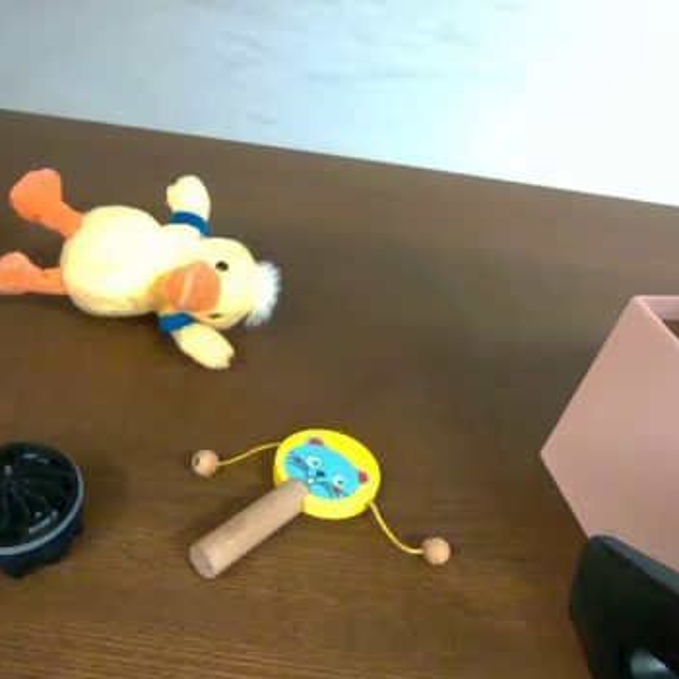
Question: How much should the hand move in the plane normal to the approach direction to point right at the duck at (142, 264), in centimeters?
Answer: left: 7.3cm; down: 3.5cm

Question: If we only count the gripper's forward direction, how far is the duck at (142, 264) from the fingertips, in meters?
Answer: 0.252m

